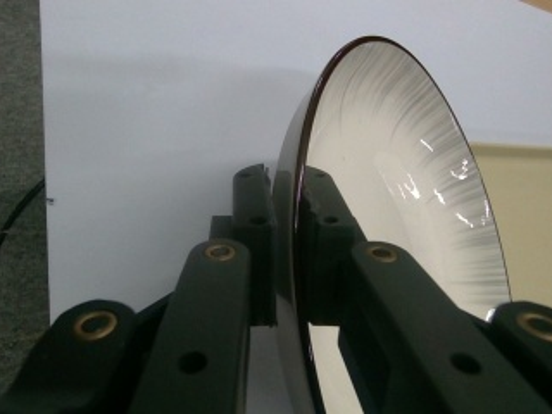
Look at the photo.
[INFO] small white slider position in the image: can't see any small white slider
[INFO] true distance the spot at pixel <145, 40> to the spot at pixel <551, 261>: 29.9 centimeters
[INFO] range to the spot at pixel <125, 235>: 14.1 centimeters
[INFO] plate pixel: <397, 173>
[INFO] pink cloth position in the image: not in view
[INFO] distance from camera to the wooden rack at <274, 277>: no wooden rack visible
